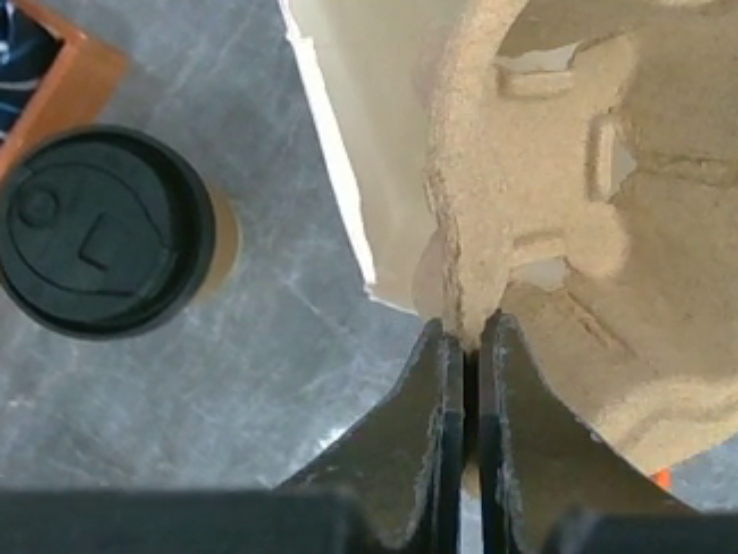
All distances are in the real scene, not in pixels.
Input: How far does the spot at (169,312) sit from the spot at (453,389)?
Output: Straight line: 279 mm.
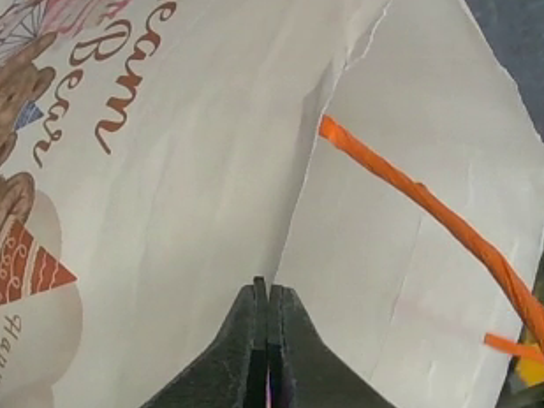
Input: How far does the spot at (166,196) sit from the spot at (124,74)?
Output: Straight line: 48 mm.
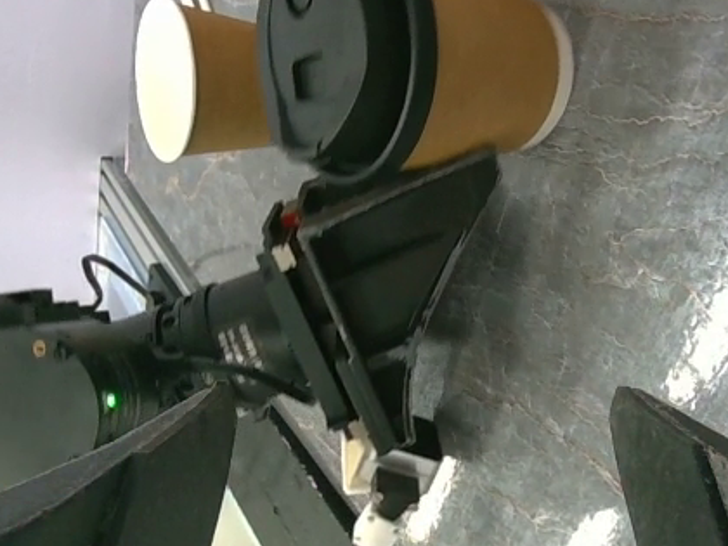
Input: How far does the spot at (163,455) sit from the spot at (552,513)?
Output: Straight line: 235 mm.
